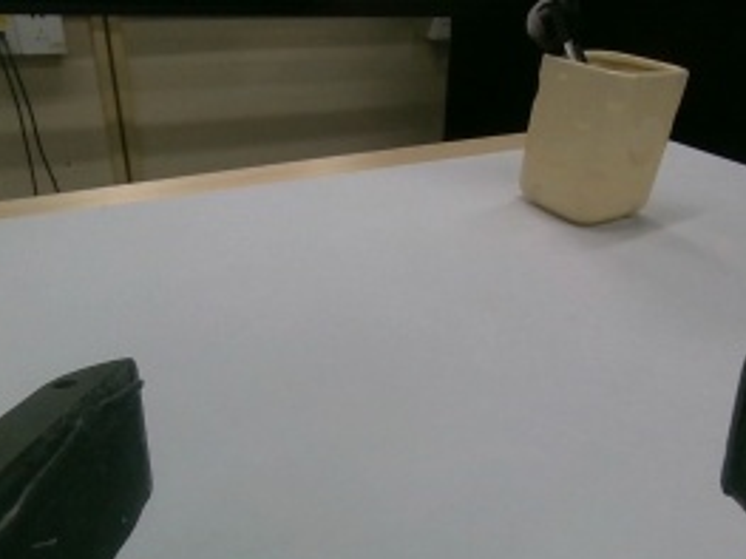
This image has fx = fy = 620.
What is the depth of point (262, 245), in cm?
39.7
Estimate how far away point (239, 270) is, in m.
0.366
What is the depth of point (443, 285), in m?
0.369
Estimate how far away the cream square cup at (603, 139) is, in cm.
44.4
